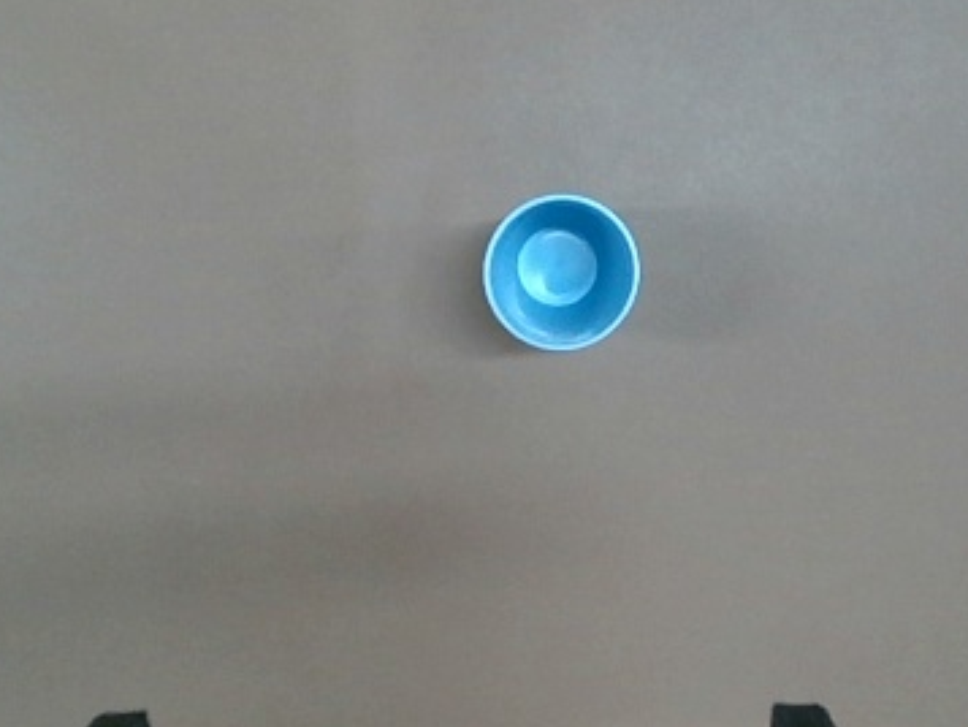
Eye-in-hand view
Give me the width of the light-blue cup, please. Roughly is fine.
approximately 9 centimeters
